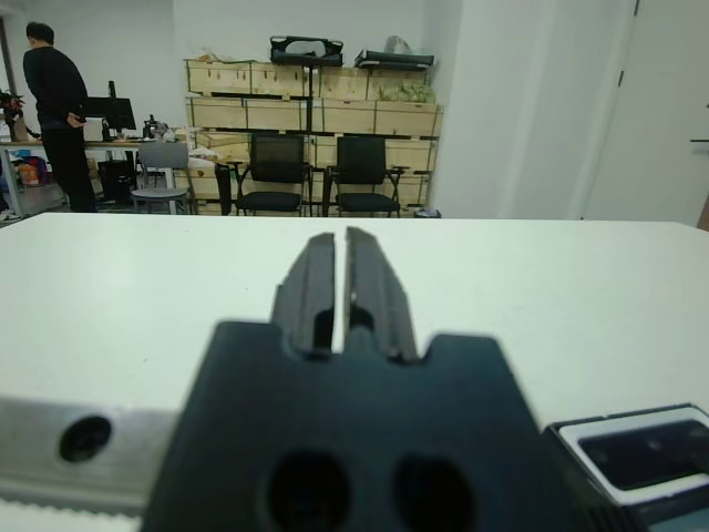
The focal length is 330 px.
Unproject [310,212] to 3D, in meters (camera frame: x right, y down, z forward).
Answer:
(-0.251, -0.513, 2.998)

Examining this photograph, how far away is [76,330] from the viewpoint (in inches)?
11.30

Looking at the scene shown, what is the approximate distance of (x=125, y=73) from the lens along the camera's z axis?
3553 mm

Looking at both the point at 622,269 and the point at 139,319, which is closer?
the point at 139,319

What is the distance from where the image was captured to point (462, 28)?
227.1 centimetres

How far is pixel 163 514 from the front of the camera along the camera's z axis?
0.039m

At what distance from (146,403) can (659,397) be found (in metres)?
0.369

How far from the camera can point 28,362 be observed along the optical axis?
24.4cm

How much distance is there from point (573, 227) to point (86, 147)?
10.788 feet

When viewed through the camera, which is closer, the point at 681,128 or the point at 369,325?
the point at 369,325

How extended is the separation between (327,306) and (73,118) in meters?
3.025

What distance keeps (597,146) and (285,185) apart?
2.442 m

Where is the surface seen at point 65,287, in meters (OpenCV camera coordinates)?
(-0.299, 0.021, 0.356)

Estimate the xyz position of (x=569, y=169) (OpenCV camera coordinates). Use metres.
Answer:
(1.786, -0.764, 2.503)

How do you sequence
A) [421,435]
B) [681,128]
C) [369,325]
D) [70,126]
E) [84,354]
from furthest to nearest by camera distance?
[70,126] → [681,128] → [84,354] → [369,325] → [421,435]

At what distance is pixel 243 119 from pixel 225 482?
3.201 metres

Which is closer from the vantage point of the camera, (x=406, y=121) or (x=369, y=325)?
(x=369, y=325)

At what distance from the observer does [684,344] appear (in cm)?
30.2

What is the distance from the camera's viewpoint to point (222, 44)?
2.772 meters

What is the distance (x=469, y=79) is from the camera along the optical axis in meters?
2.419

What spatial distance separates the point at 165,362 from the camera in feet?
0.833

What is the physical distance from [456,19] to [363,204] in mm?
1459

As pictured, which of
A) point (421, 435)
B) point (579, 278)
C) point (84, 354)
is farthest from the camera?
point (579, 278)
